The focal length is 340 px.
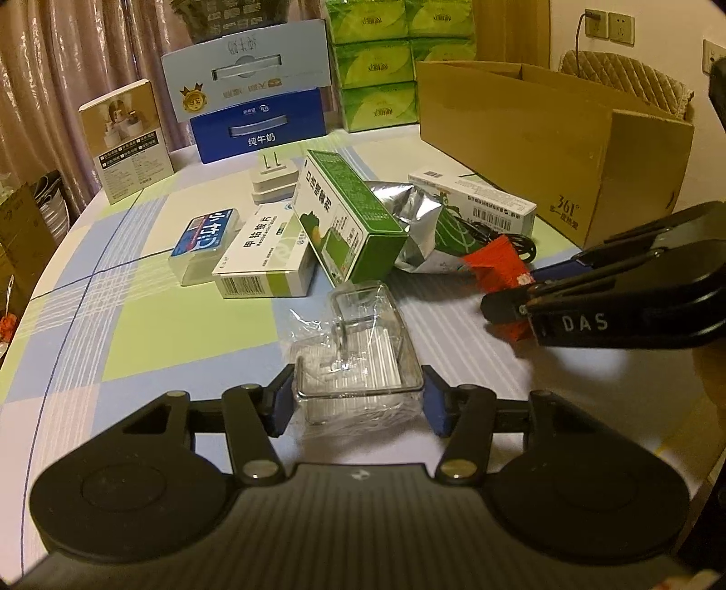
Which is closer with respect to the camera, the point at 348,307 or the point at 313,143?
the point at 348,307

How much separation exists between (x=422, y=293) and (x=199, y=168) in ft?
1.532

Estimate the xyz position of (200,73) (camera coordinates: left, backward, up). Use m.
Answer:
(0.254, -0.413, 0.344)

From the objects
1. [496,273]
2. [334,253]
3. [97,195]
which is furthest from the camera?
[97,195]

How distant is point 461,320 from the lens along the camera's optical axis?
0.212m

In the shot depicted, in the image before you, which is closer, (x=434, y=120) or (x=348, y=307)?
(x=348, y=307)

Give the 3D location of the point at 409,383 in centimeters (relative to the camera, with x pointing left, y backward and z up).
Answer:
(-2.2, -14.7, -4.2)

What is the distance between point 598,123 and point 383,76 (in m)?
0.408

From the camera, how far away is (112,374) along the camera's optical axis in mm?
198

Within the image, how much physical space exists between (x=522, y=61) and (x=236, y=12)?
2.603ft

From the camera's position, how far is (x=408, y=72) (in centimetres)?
49.2

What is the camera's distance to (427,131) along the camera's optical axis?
1.507ft

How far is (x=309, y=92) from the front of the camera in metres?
0.491

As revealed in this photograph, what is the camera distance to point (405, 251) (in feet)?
0.706

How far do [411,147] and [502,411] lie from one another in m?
0.453

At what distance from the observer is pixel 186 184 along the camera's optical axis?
45.9 cm

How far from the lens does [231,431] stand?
0.245 feet

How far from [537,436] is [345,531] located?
0.051 metres

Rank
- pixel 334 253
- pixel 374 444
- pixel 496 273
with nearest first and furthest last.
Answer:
1. pixel 374 444
2. pixel 496 273
3. pixel 334 253

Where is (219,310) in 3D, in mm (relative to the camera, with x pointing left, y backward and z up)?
(107, -242, -16)

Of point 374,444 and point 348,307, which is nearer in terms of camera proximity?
point 374,444

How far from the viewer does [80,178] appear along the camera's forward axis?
1087 mm

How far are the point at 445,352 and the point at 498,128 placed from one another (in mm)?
254
